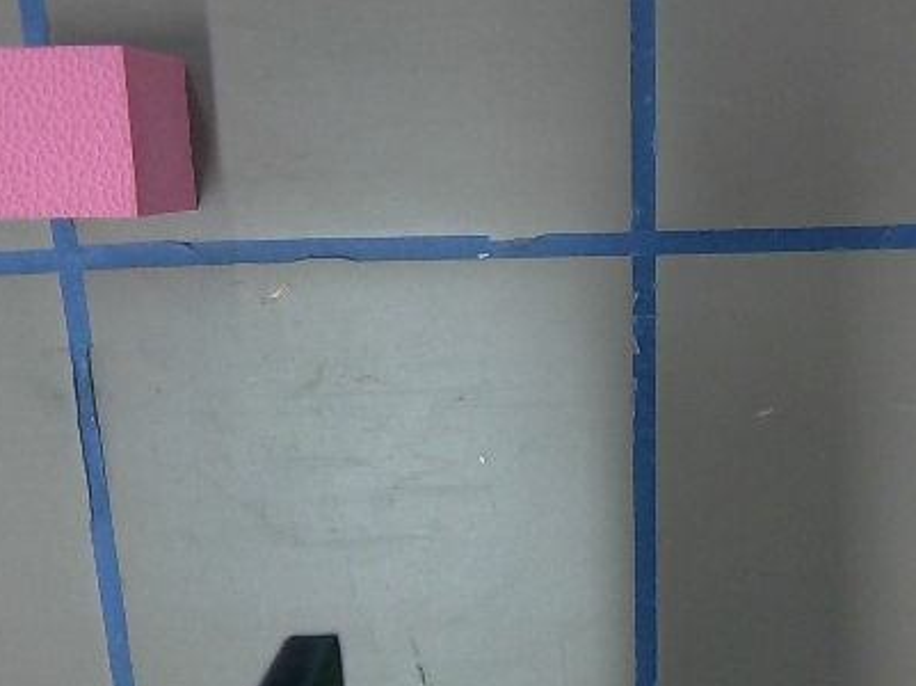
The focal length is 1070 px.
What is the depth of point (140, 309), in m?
0.449
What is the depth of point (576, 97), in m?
0.427
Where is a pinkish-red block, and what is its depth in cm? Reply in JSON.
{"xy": [74, 129], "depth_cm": 37.3}
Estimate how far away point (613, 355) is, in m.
0.452
